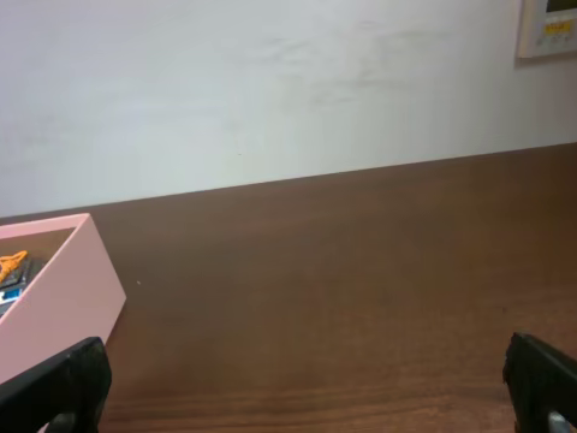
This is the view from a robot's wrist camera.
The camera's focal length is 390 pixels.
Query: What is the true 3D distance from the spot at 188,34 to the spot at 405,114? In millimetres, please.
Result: 336 millimetres
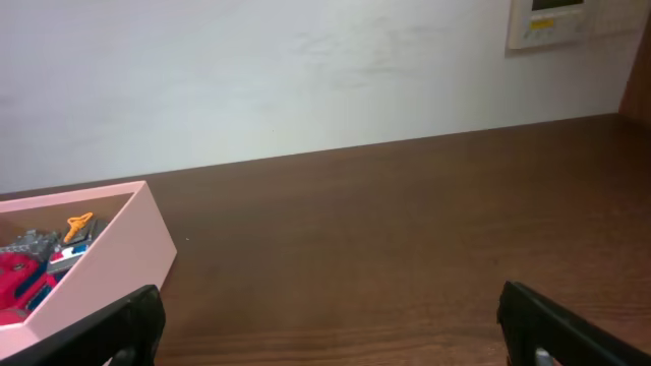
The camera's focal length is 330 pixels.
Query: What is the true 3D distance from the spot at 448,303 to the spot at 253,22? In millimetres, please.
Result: 483 millimetres
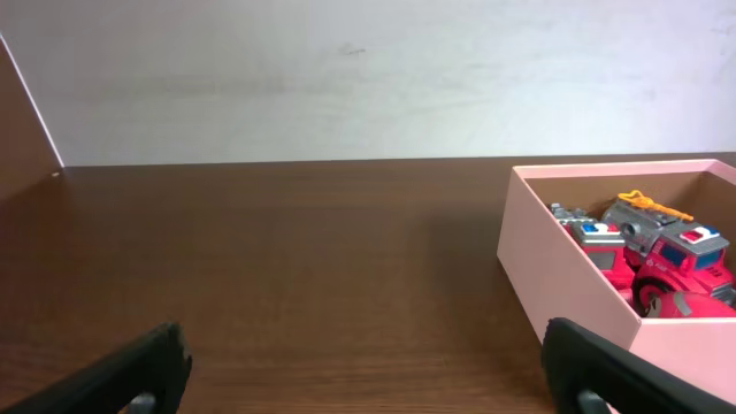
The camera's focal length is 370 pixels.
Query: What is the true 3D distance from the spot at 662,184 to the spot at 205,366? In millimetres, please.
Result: 435 millimetres
